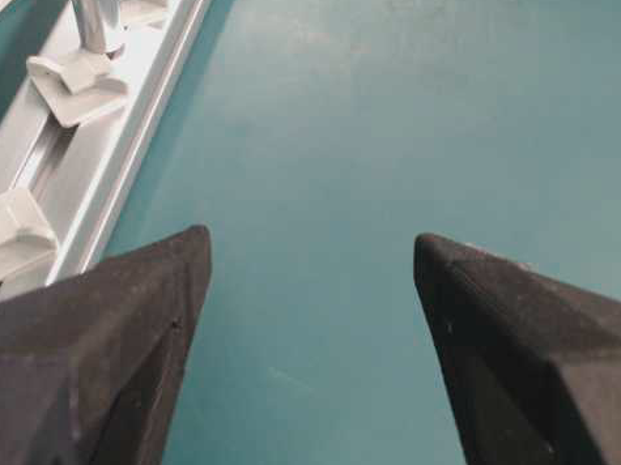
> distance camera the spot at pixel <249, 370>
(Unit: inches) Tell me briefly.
It's about 8.6 inches away.
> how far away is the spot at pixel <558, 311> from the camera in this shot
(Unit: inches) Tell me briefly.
Close to 4.3 inches.
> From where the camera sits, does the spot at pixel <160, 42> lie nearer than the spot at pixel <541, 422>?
No.
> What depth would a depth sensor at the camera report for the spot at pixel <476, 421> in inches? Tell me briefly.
It's 5.0 inches away.
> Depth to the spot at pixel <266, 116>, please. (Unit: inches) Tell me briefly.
Depth: 10.1 inches.
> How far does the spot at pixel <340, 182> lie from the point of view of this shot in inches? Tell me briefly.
Somewhere near 9.8 inches.
